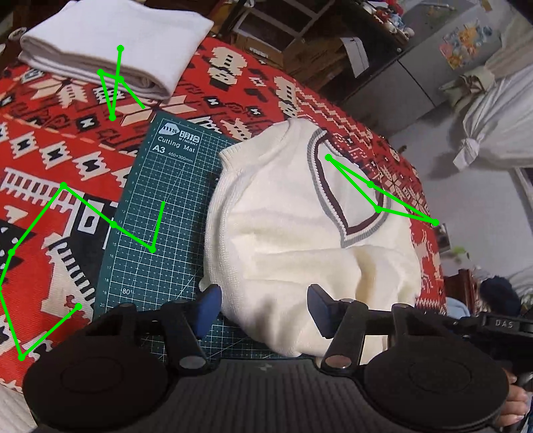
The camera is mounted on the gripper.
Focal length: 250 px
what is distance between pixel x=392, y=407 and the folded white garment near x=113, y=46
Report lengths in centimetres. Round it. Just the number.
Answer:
36
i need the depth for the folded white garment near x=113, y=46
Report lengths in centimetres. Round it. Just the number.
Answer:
19
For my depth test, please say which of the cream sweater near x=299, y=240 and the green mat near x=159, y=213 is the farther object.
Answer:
cream sweater
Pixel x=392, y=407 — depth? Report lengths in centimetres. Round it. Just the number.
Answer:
4
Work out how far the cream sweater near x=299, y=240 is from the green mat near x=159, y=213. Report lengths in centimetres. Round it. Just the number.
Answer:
15
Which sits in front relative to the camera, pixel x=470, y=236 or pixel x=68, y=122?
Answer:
pixel x=68, y=122
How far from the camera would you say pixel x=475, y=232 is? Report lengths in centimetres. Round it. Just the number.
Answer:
103
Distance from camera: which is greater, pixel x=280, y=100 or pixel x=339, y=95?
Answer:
pixel x=339, y=95
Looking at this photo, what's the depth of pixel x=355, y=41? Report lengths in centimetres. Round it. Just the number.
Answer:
112
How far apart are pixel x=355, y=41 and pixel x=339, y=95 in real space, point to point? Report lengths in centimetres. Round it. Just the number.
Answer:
45
